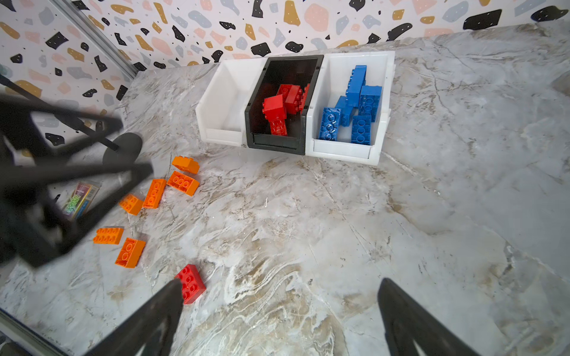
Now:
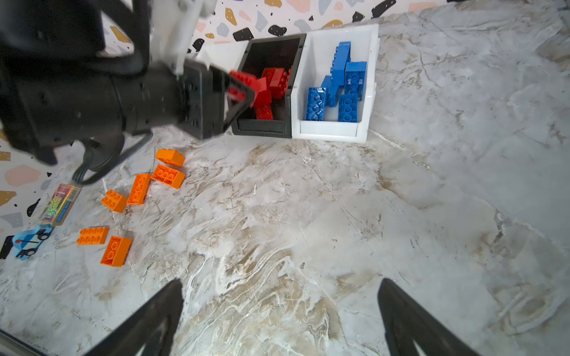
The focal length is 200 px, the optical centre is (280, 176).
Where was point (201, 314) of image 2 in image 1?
[209, 322]
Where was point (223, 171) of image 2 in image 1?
[236, 181]
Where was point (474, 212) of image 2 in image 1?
[484, 243]
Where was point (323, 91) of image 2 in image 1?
[338, 111]
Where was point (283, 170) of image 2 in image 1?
[295, 185]
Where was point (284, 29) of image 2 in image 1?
[301, 46]
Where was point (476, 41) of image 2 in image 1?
[491, 70]
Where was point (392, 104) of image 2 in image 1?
[405, 128]
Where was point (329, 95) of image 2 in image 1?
[343, 115]
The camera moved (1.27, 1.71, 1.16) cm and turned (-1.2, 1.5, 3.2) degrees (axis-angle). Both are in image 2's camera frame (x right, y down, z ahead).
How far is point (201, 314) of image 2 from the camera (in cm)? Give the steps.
Same point in image 1: (209, 322)
Lens distortion: small, but non-square pixels can throw off triangulation
Depth: about 30.5 cm
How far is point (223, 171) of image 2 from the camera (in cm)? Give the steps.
Same point in image 1: (236, 181)
Lens distortion: small
Corrected for the turn = (236, 181) rotated by (1.2, -1.5, -3.2) degrees = (231, 179)
Shift in x = 231 - 223 = 8 px, too small to triangulate
Depth: about 39.8 cm
